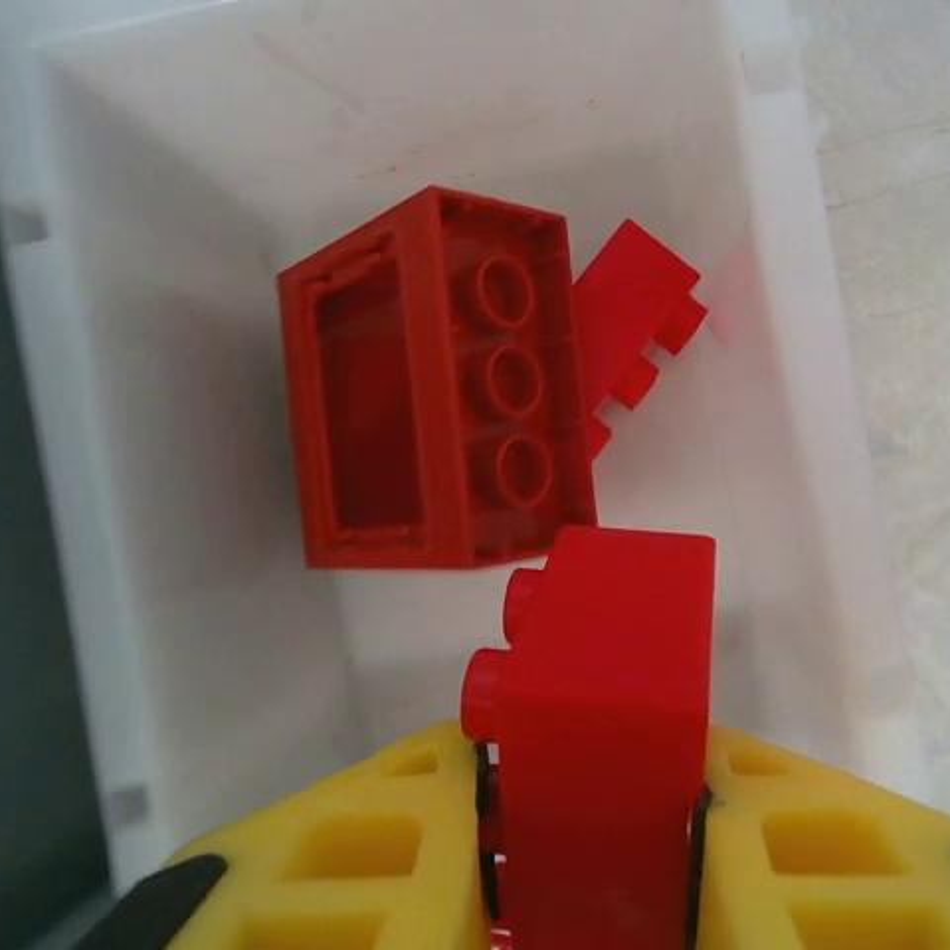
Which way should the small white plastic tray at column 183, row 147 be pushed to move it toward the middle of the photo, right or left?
Right.

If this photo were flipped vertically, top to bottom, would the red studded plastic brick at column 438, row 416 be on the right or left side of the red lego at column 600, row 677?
Left.

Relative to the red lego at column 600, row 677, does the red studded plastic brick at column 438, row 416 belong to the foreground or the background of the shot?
The background.

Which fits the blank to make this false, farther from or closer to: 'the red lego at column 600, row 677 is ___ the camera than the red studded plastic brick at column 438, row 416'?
Farther from.

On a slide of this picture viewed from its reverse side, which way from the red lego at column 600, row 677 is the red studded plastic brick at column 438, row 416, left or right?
Right.

